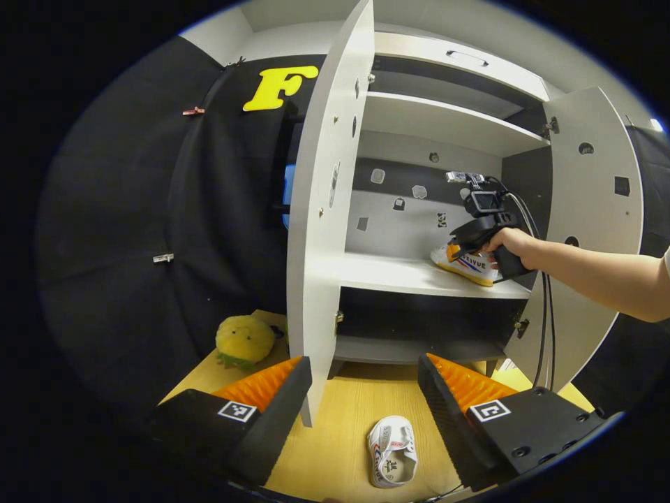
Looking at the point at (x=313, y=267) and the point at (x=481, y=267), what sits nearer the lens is the point at (x=313, y=267).
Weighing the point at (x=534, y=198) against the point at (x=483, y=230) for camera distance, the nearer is the point at (x=483, y=230).
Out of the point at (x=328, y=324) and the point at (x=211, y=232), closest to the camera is the point at (x=328, y=324).
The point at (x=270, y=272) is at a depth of 0.838 m.
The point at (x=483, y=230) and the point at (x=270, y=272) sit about 0.737 m from each other.
